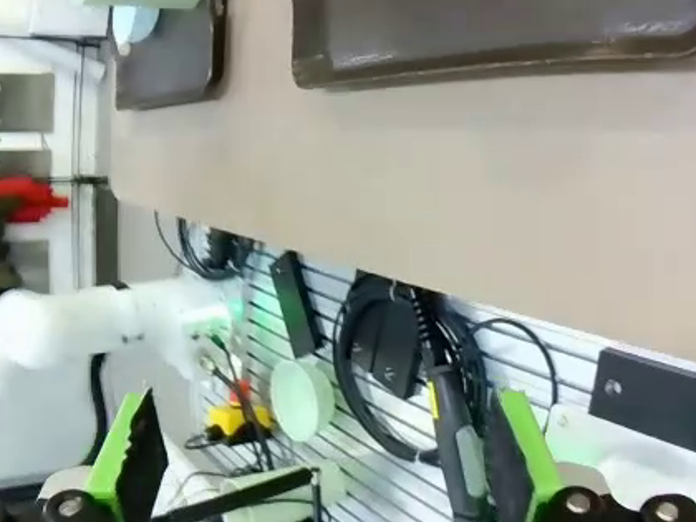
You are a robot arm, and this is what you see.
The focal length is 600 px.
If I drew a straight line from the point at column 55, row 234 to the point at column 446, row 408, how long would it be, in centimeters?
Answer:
406.9 centimeters
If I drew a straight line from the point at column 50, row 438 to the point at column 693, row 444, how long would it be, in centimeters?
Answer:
443.0 centimeters
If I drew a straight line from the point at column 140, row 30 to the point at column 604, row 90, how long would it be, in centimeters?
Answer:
71.6 centimeters
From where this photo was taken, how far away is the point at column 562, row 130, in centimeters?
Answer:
35.9 centimeters
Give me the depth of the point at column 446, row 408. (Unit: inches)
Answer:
23.4 inches
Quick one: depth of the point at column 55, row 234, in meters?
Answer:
3.994 meters
